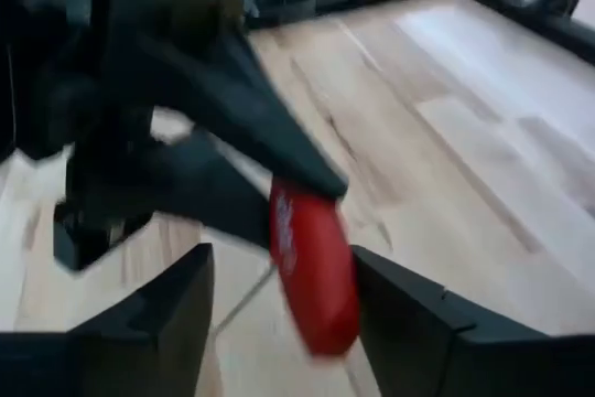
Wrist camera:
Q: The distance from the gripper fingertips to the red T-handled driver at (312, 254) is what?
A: 2.1 centimetres
